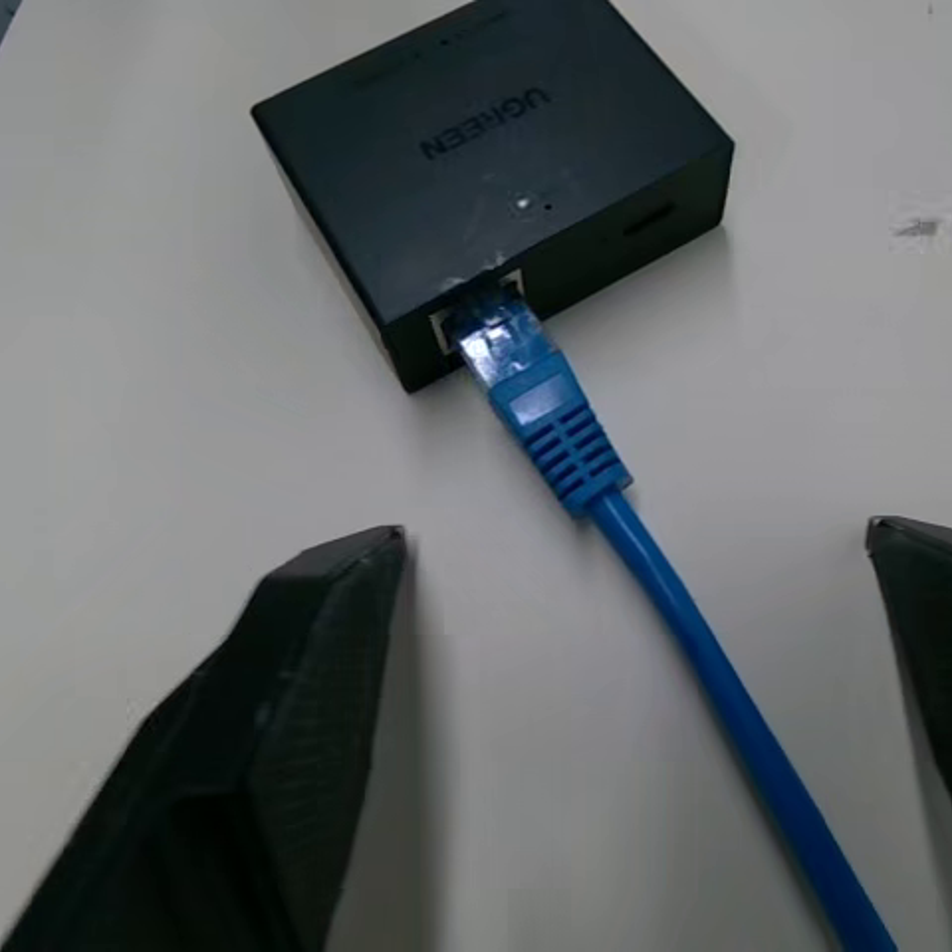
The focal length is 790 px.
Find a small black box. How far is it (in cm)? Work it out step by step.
Position in the image: (516, 139)
Endpoints: (330, 251), (665, 67)
Size in the image = √((665 - 330)² + (251 - 67)²) = 382 px
Physical size ≈ 5.5 cm
Distance = focal length × physical size / size in the image = 790 × 5.5 / 382 = 11.4 cm
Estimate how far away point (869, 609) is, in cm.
10.1
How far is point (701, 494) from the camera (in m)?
0.108
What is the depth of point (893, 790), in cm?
9.3
